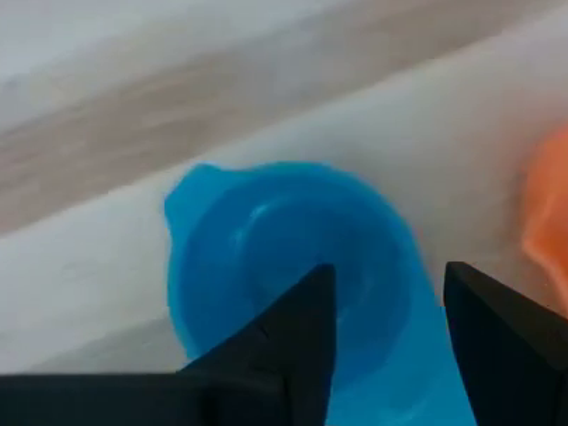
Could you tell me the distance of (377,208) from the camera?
137 mm

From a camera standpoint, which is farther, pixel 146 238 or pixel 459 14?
pixel 146 238

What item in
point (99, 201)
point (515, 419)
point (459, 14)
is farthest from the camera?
point (99, 201)

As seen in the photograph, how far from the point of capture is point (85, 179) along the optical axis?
0.513 feet

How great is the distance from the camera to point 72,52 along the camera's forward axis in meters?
0.150

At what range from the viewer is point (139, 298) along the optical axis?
6.35 inches

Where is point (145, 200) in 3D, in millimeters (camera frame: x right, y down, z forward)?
(-44, -4, 156)

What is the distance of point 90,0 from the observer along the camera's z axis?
0.147 m

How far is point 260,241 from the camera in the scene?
0.484 feet

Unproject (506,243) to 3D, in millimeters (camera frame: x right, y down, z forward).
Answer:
(76, 11, 147)

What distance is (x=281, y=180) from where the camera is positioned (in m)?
0.140

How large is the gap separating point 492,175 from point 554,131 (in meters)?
0.025

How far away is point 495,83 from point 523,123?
0.053ft

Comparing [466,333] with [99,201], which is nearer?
[466,333]

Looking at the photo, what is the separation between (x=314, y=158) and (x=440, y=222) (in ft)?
0.156

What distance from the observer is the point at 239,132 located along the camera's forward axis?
14.9cm

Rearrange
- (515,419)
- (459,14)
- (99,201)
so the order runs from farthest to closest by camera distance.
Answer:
1. (99,201)
2. (459,14)
3. (515,419)

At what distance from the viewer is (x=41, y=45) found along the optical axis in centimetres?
15.1

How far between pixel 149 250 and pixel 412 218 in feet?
0.288

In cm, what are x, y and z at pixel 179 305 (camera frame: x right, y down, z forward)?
(-2.7, 2.5, 12.7)

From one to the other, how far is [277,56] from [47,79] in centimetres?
7.2
